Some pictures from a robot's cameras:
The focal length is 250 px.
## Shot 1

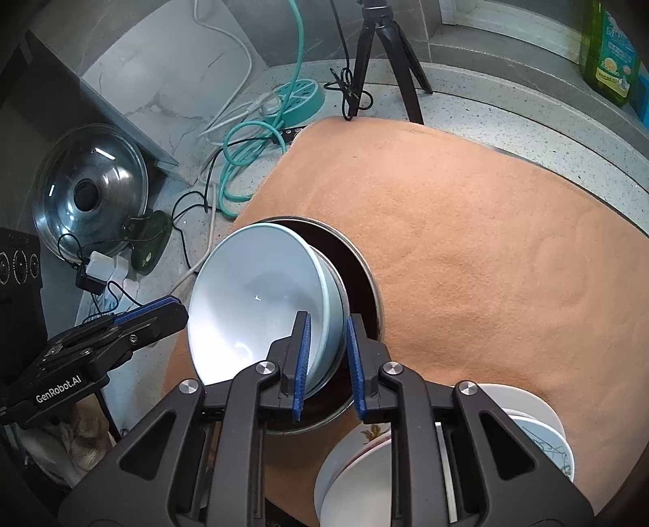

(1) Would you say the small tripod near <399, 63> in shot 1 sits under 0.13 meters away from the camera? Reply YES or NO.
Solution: NO.
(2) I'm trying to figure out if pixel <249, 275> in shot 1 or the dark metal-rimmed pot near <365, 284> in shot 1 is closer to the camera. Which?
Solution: The dark metal-rimmed pot near <365, 284> in shot 1.
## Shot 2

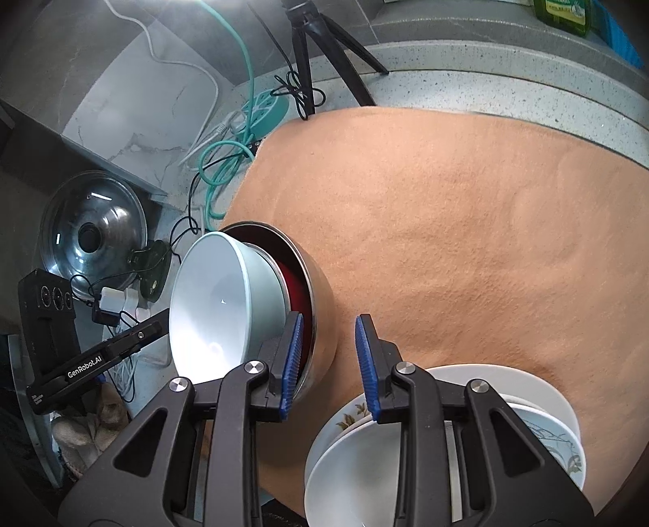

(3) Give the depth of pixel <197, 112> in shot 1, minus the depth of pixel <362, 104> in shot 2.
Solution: 0.125 meters.
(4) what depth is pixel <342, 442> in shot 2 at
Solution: 0.115 meters.
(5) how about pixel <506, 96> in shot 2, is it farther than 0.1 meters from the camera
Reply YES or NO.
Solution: YES.
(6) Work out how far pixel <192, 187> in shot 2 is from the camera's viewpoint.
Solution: 0.447 meters.
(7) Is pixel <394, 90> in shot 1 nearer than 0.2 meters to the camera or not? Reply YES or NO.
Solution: NO.
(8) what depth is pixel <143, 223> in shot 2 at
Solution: 0.473 meters.
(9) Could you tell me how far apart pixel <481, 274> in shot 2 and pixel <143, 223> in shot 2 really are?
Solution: 0.632 meters.
